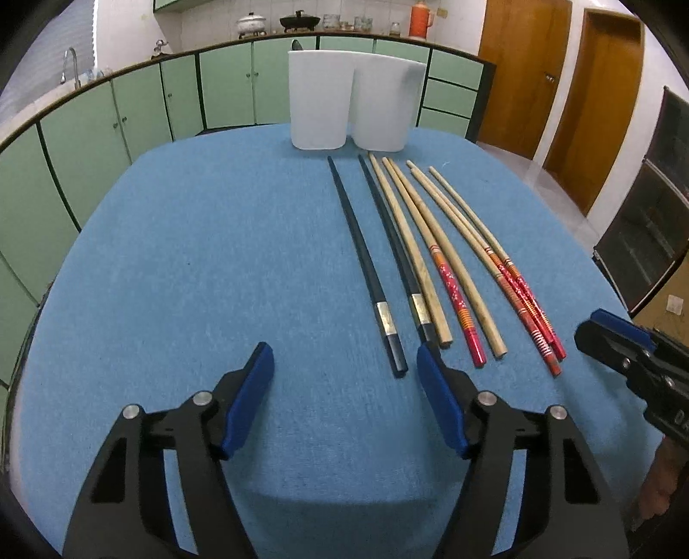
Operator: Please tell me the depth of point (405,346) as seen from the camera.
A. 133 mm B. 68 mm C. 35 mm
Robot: A
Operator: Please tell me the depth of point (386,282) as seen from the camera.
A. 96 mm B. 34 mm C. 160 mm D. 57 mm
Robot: C
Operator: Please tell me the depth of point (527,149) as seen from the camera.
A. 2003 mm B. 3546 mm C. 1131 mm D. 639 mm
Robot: A
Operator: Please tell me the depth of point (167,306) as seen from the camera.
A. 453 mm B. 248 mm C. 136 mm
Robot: C
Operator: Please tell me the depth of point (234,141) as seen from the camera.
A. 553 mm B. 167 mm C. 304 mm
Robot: C
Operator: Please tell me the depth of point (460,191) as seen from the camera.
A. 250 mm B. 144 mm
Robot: A
